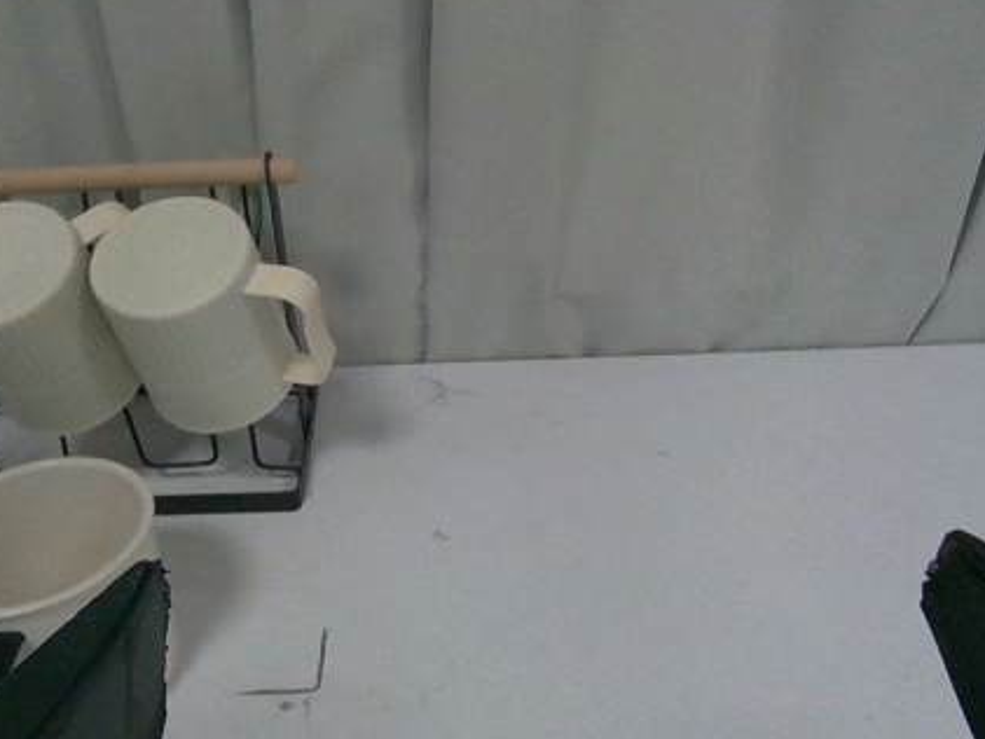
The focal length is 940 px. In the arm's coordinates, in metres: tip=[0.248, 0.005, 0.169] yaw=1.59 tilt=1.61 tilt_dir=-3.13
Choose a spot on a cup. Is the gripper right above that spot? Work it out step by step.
Cup: at (24, 548)
Where the gripper would land: below the picture
Error right in the picture ≈ -0.199 m
Error up in the picture ≈ 0.252 m
Picture right, in the arm's axes = (cos(yaw), sin(yaw)) = (cos(1.59), sin(1.59)) = (-0.019, 1.000)
Picture up, in the arm's axes = (-sin(yaw), cos(yaw)) = (-1.000, -0.019)
Move = error right · picture right + error up · picture up = -0.199 · (-0.019, 1.000) + 0.252 · (-1.000, -0.019) = (-0.248, -0.204) m
New position = tip + move = (0.248, 0.005) + (-0.248, -0.204) = (0.000, -0.199) m
Distance to move = √((-0.248)² + (-0.204)²) = 0.321 m
Lined up (within 0.02 m)? 0.321 ≥ 0.02, so no
